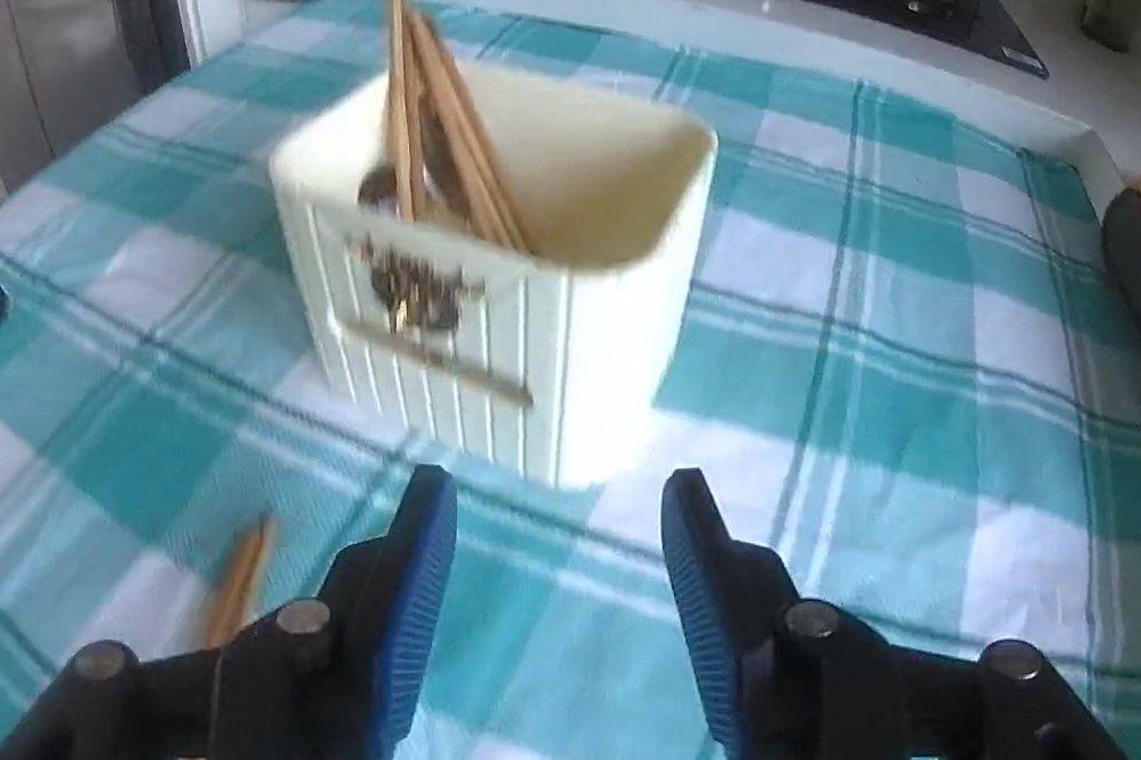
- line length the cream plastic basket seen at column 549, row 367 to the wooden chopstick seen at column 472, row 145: 5.0 inches.
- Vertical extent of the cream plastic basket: 4.8 inches.
